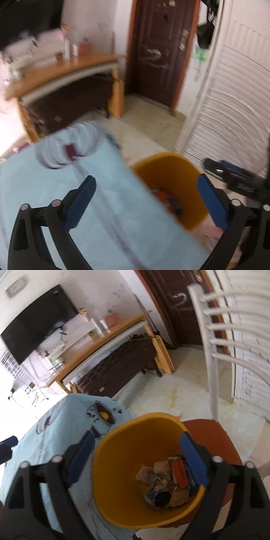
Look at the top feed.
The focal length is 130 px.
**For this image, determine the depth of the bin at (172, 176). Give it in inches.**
16.1 inches

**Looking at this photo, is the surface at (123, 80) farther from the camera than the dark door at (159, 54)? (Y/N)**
Y

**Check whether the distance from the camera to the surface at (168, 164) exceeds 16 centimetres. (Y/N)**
Y

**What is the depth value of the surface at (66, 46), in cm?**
103.3 centimetres

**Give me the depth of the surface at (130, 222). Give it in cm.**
13.2 centimetres

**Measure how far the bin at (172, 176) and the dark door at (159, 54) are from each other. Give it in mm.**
1523 millimetres

